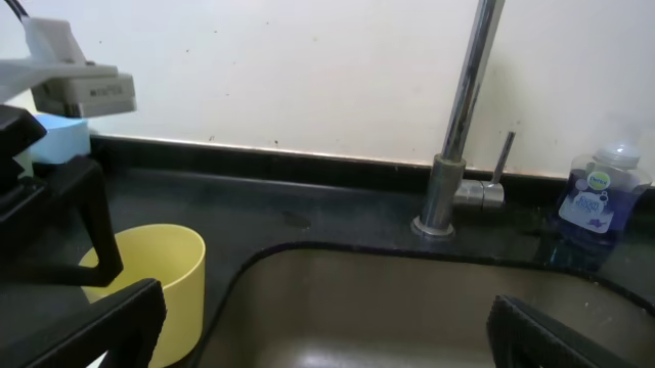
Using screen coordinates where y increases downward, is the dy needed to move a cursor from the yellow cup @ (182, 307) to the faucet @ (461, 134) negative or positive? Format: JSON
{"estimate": "negative"}
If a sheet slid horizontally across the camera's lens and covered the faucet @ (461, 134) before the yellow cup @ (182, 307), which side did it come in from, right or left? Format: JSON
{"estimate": "right"}
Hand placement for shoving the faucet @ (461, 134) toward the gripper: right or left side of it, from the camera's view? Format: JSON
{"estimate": "right"}
